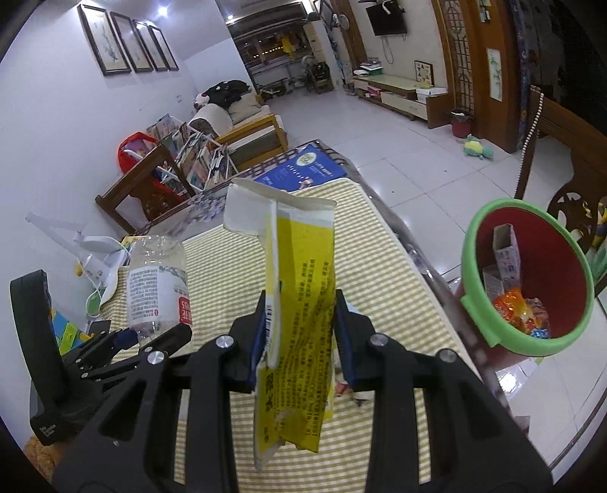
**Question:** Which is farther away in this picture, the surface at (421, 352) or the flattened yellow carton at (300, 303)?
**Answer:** the surface at (421, 352)

